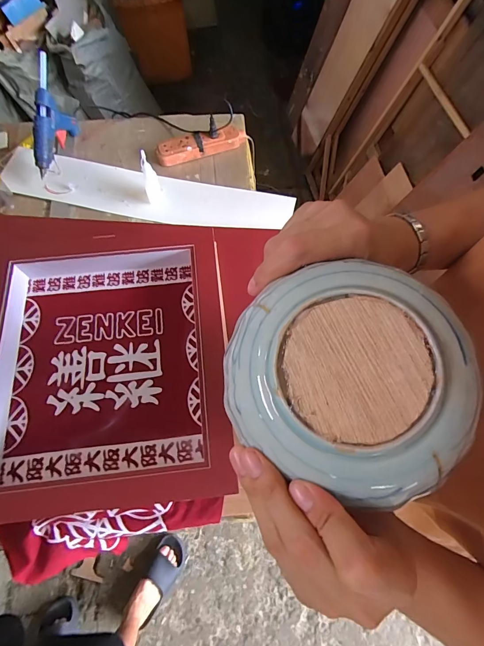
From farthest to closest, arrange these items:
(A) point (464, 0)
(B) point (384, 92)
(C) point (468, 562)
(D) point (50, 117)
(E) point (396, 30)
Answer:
(B) point (384, 92) > (E) point (396, 30) > (A) point (464, 0) > (D) point (50, 117) > (C) point (468, 562)

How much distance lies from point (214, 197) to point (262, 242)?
174mm

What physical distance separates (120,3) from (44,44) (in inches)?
27.05

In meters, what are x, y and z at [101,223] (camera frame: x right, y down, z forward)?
(-0.290, -0.207, 0.710)

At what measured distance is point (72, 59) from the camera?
1297 millimetres

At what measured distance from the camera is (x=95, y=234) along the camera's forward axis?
0.657m

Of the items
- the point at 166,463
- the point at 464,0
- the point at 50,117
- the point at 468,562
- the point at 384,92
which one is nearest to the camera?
the point at 468,562

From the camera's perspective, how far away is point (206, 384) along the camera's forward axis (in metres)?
0.575

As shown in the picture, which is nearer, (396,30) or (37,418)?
(37,418)

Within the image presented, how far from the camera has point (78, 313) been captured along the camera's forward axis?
25.06 inches

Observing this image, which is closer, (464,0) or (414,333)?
(414,333)

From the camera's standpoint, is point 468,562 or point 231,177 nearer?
point 468,562

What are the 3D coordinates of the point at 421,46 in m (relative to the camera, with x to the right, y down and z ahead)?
(0.682, -1.045, 1.299)

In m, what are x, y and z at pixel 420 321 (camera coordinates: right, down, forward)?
(0.092, -0.001, 0.176)

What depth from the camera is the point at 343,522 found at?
0.160 metres

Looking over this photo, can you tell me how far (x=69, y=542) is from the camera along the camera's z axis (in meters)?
0.502

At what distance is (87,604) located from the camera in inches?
43.39

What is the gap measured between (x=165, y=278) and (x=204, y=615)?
110.0 cm

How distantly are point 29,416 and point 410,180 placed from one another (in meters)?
1.394

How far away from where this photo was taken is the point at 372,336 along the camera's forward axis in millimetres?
177

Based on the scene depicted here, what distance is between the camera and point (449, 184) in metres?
1.081

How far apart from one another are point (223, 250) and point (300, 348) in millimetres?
537

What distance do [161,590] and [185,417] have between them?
33.32 inches
